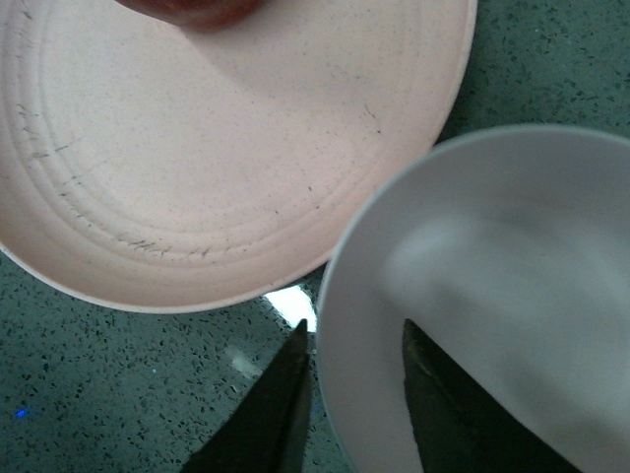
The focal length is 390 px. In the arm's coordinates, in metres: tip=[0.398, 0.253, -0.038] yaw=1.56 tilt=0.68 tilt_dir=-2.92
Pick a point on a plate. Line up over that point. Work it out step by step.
Plate: at (184, 169)
Where the gripper would land: (359, 317)
Offset right in the image ≈ -0.075 m
Offset up in the image ≈ 0.060 m
Image right, in the arm's axes = (cos(yaw), sin(yaw)) = (cos(1.56), sin(1.56)) = (0.011, 1.000)
Image up, in the arm's axes = (-sin(yaw), cos(yaw)) = (-1.000, 0.011)
Move = offset right × image right + offset up × image up = -0.075 × (0.011, 1.000) + 0.060 × (-1.000, 0.011) = (-0.061, -0.074) m
Target = tip + move = (0.398, 0.253) + (-0.061, -0.074) = (0.337, 0.179) m
Distance to move = √((-0.061)² + (-0.074)²) = 0.096 m
Lined up to begin with (within 0.02 m)? 0.096 ≥ 0.02, so no
